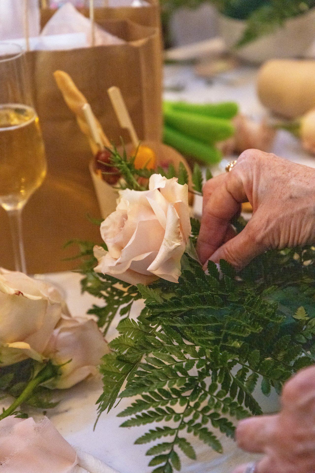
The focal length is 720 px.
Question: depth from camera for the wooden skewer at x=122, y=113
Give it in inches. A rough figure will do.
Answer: Close to 28 inches.

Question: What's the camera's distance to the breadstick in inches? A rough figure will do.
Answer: Roughly 27 inches from the viewpoint.

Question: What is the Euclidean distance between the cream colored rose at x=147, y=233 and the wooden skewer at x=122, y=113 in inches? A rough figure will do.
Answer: Straight line: 9 inches.

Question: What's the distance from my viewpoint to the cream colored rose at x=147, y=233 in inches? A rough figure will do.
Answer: Its depth is about 20 inches.

